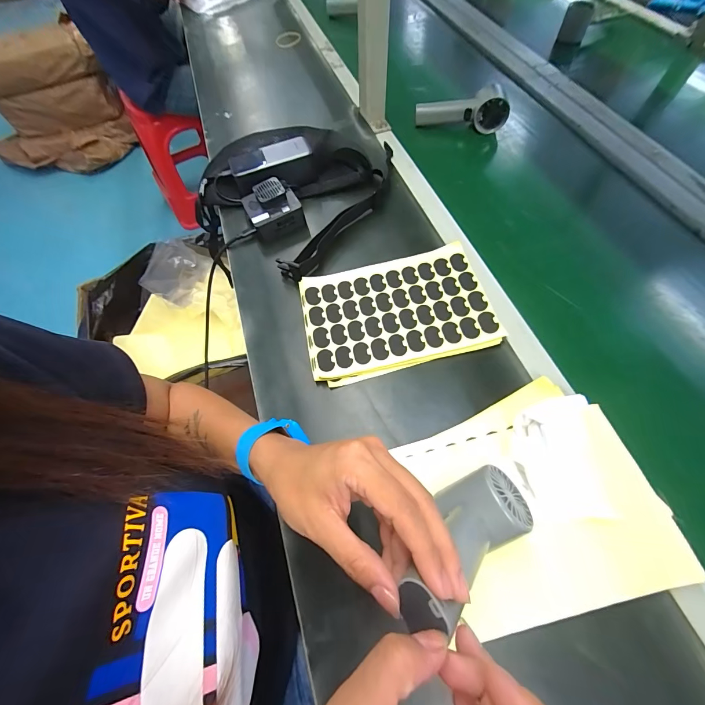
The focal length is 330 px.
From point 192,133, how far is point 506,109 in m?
1.690

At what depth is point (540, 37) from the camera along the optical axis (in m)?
1.036

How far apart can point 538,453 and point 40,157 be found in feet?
9.397

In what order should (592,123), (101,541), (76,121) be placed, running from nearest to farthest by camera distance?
(101,541)
(592,123)
(76,121)

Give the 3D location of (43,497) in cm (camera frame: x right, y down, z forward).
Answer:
(-14.8, 7.0, 15.6)

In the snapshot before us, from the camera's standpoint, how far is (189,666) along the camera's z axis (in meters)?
0.182

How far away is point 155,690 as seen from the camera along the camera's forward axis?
167mm

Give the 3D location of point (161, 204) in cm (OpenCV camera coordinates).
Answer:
(-115.8, -89.9, 196.7)

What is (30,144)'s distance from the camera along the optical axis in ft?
6.168

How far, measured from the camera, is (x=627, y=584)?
265 millimetres

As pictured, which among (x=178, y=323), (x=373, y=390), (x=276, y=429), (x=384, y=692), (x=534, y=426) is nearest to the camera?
(x=384, y=692)

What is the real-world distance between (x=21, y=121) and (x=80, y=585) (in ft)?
8.956

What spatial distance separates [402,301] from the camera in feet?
1.374

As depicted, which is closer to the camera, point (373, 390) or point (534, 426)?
point (534, 426)

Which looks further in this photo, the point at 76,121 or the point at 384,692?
the point at 76,121

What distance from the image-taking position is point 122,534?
0.177 metres

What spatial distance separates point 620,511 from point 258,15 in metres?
1.385

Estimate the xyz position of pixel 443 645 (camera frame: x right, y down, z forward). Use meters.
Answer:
(0.042, 0.133, 0.149)

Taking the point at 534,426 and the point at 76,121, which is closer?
the point at 534,426

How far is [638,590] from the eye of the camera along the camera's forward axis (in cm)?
26.3

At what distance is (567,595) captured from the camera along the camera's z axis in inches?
10.49

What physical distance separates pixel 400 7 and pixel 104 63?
1007mm

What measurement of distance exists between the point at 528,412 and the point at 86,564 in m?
0.336
